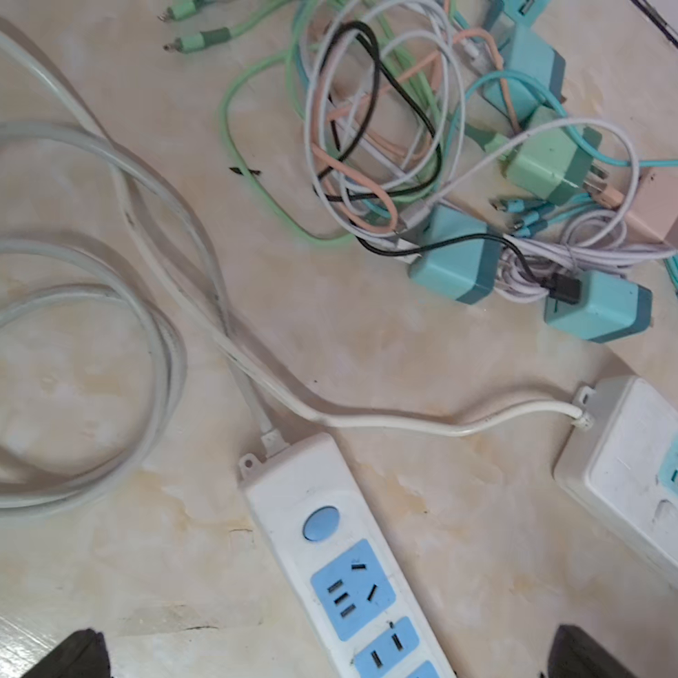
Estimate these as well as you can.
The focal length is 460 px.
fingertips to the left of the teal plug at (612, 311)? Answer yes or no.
Yes.
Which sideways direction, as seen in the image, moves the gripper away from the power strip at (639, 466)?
Left.
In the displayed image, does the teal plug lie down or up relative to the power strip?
Up.
